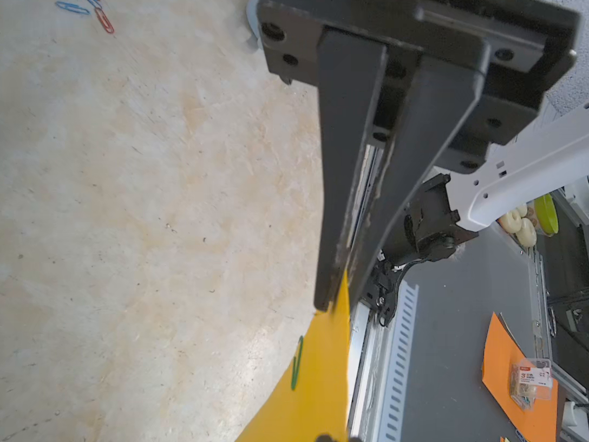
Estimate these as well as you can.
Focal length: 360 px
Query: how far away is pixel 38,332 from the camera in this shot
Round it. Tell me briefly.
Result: Somewhere near 28cm.
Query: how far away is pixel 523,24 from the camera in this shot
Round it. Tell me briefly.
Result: Somewhere near 10cm.
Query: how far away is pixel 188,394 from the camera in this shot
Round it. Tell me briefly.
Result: Somewhere near 32cm.
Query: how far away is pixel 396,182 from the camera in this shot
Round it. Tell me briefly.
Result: Somewhere near 11cm.
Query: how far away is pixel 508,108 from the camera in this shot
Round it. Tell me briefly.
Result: Somewhere near 12cm.
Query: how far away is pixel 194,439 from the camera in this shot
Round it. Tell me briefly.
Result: Somewhere near 31cm.
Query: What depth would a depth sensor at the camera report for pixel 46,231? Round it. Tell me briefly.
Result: About 31cm.
